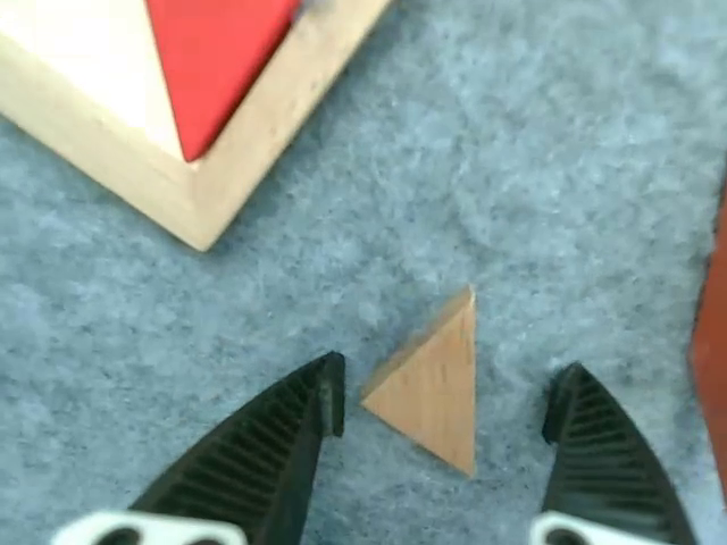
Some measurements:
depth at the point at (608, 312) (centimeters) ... 10.9
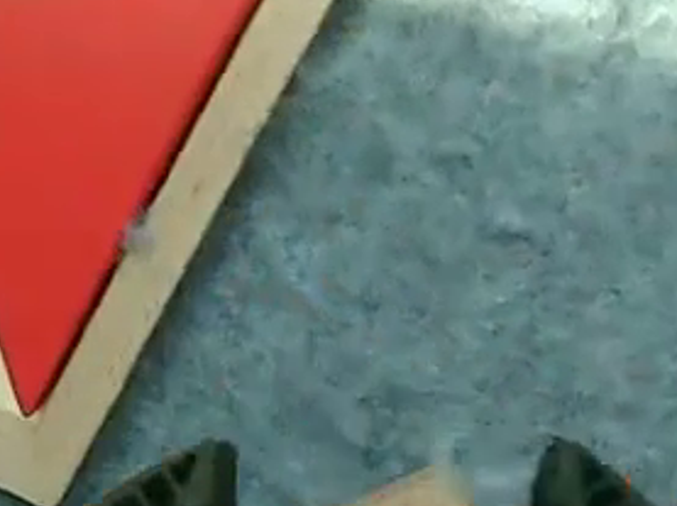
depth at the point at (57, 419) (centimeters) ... 18.0
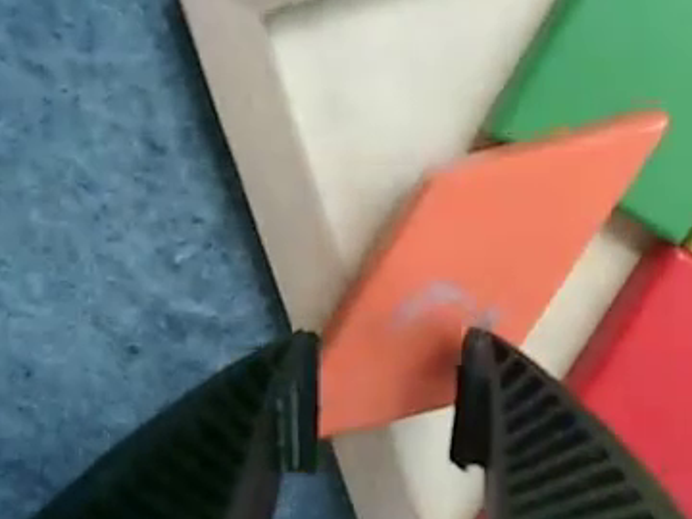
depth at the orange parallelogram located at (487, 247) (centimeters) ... 13.0
